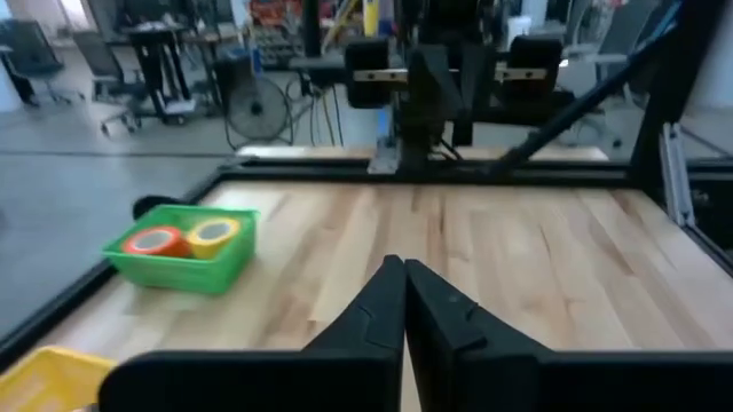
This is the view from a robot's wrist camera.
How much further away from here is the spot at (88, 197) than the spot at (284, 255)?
1928 mm
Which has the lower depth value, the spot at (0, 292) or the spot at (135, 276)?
the spot at (135, 276)
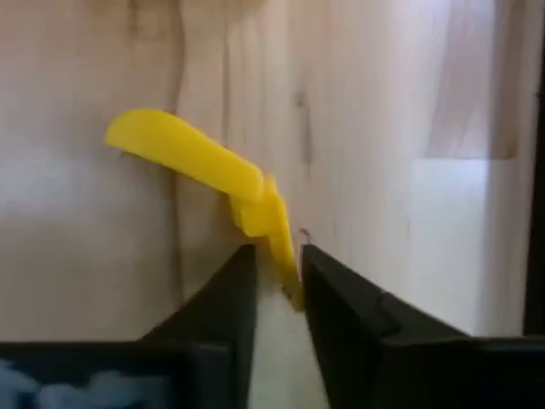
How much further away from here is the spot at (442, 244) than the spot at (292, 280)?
26 mm
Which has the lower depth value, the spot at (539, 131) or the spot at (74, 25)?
the spot at (74, 25)
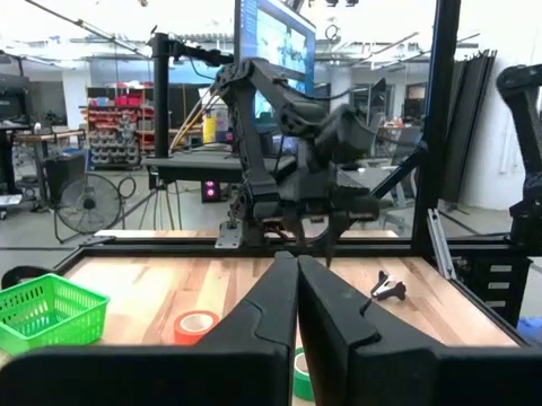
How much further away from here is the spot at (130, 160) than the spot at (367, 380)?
4299 mm
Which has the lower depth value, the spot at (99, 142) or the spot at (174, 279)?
the spot at (174, 279)
